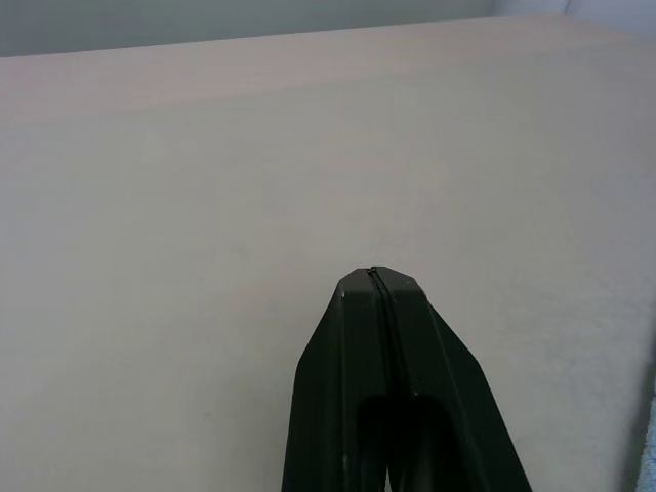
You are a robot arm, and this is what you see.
Q: What's the depth of point (371, 342) in this frame? Round it.
A: 0.06 meters
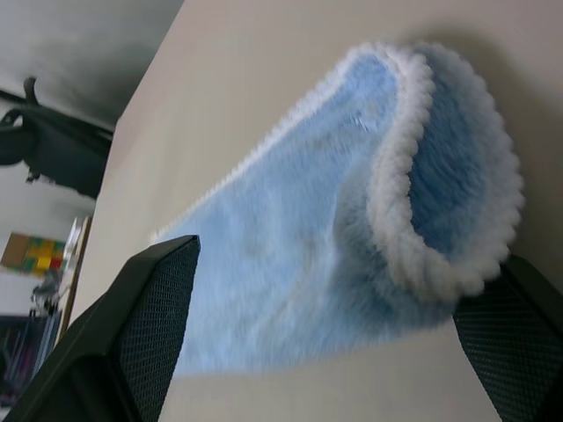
Q: What's the depth of point (427, 49) in this frame? Round it.
A: 0.10 meters
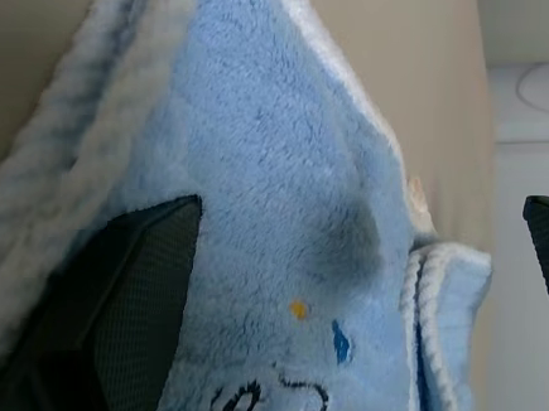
Q: What's the depth of point (265, 284) in this frame? Round it.
A: 0.11 meters
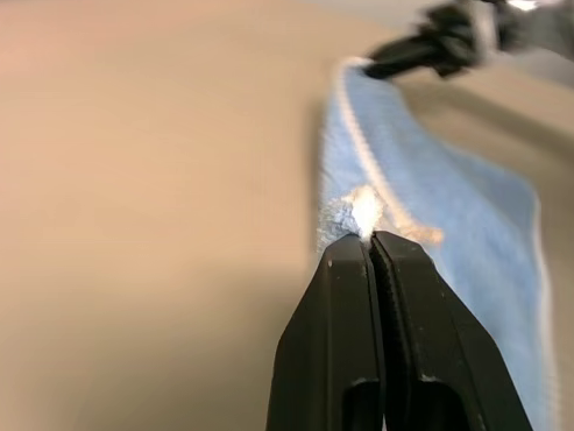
Q: What's the depth of point (546, 47) in this frame? Round it.
A: 0.39 meters
